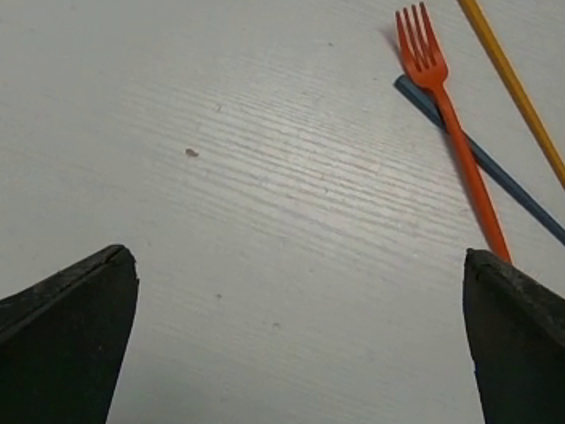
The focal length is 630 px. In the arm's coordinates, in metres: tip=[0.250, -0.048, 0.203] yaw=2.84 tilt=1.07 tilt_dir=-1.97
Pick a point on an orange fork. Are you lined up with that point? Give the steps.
Orange fork: pixel (424, 66)
Spot straight below the gripper: (252, 286)
Gap right in the picture ~ 0.097 m
Gap up in the picture ~ 0.126 m
Picture right, in the arm's axes = (cos(yaw), sin(yaw)) = (cos(2.84), sin(2.84)) = (-0.955, 0.297)
Picture up, in the arm's axes = (-sin(yaw), cos(yaw)) = (-0.297, -0.955)
Move = gap right * picture right + gap up * picture up = 0.097 * (-0.955, 0.297) + 0.126 * (-0.297, -0.955) = (-0.130, -0.092) m
Goal = tip + move = (0.250, -0.048) + (-0.130, -0.092) = (0.120, -0.140) m
Length of the move = sqrt((-0.130)**2 + (-0.092)**2) = 0.159 m
Lined up (within 0.02 m)? 0.159 >= 0.02, so no
